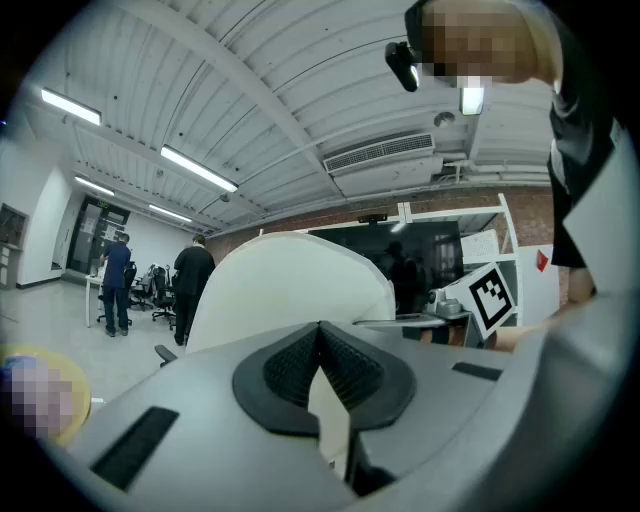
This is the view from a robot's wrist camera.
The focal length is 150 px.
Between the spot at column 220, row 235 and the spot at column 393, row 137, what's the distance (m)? 5.04
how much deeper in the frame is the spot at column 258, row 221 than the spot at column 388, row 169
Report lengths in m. 1.70
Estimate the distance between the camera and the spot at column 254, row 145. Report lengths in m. 1.67
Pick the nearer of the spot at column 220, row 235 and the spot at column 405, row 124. spot at column 405, row 124
